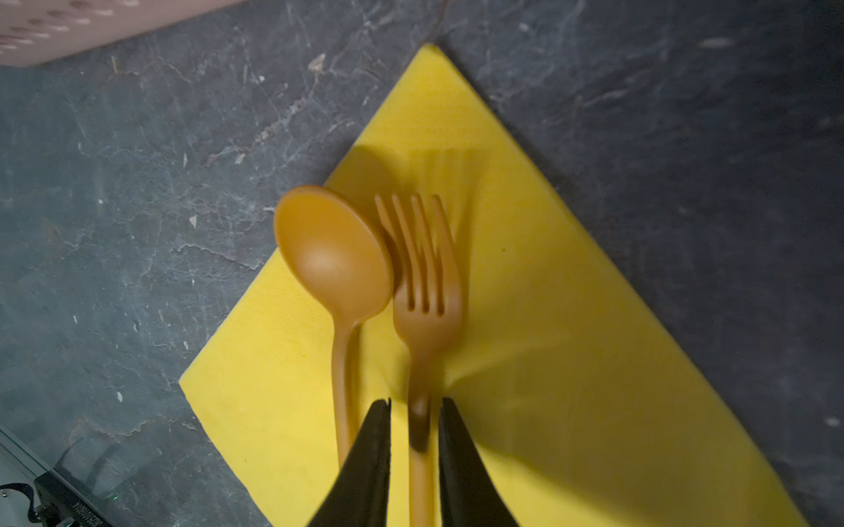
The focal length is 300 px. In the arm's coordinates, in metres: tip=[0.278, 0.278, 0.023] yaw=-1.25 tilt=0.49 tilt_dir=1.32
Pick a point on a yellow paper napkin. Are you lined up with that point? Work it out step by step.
Yellow paper napkin: at (611, 440)
Where the gripper would land: (413, 417)
Error right in the picture ≈ 0.056 m
Error up in the picture ≈ 0.006 m (as if seen from straight overhead; perspective puts the point's pixel below the landing spot)
Picture right, in the arm's axes = (cos(yaw), sin(yaw)) = (cos(-1.25), sin(-1.25)) = (0.315, -0.949)
Picture up, in the arm's axes = (-sin(yaw), cos(yaw)) = (0.949, 0.315)
Move = error right * picture right + error up * picture up = 0.056 * (0.315, -0.949) + 0.006 * (0.949, 0.315) = (0.023, -0.051) m
Goal = tip + move = (0.278, 0.278) + (0.023, -0.051) = (0.301, 0.227) m
Distance to move = sqrt(0.023^2 + (-0.051)^2) = 0.056 m
Lined up (within 0.02 m)? 0.056 >= 0.02, so no
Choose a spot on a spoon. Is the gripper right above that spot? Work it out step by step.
Spoon: at (332, 247)
Where the gripper would land: (413, 417)
Error right in the picture ≈ -0.024 m
Error up in the picture ≈ 0.052 m
Picture right, in the arm's axes = (cos(yaw), sin(yaw)) = (cos(-1.25), sin(-1.25)) = (0.315, -0.949)
Picture up, in the arm's axes = (-sin(yaw), cos(yaw)) = (0.949, 0.315)
Move = error right * picture right + error up * picture up = -0.024 * (0.315, -0.949) + 0.052 * (0.949, 0.315) = (0.042, 0.039) m
Goal = tip + move = (0.278, 0.278) + (0.042, 0.039) = (0.320, 0.317) m
Distance to move = sqrt(0.042^2 + 0.039^2) = 0.057 m
Lined up (within 0.02 m)? 0.057 >= 0.02, so no
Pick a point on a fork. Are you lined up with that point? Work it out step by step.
Fork: at (429, 293)
Where the gripper would land: (413, 417)
Error right in the picture ≈ 0.005 m
Error up in the picture ≈ 0.040 m
Picture right, in the arm's axes = (cos(yaw), sin(yaw)) = (cos(-1.25), sin(-1.25)) = (0.315, -0.949)
Picture up, in the arm's axes = (-sin(yaw), cos(yaw)) = (0.949, 0.315)
Move = error right * picture right + error up * picture up = 0.005 * (0.315, -0.949) + 0.040 * (0.949, 0.315) = (0.040, 0.008) m
Goal = tip + move = (0.278, 0.278) + (0.040, 0.008) = (0.318, 0.286) m
Distance to move = sqrt(0.040^2 + 0.008^2) = 0.041 m
Lined up (within 0.02 m)? 0.041 >= 0.02, so no
